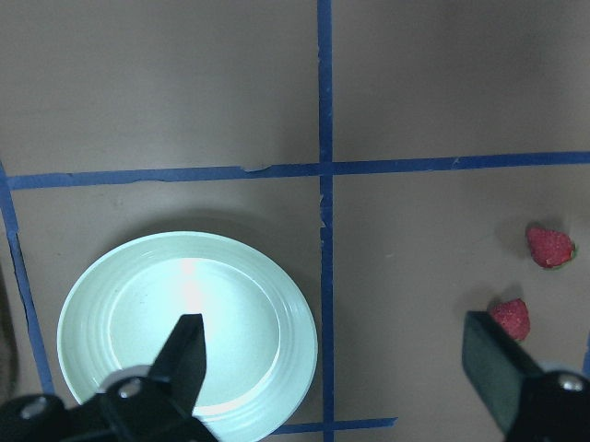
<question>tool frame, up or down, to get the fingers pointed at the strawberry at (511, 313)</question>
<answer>It's down in the gripper's frame.</answer>
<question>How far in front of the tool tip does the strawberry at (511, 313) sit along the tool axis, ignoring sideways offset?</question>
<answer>Around 7.0 in forward.</answer>
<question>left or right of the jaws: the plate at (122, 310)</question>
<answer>I'd say left.</answer>
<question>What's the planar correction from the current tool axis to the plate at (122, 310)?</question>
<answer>It's 6.2 in left and 2.7 in down in the gripper's frame.</answer>
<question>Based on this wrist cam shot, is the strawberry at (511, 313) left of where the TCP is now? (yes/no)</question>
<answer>No.</answer>
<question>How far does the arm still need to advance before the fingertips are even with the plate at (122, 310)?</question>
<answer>6.5 in or so.</answer>
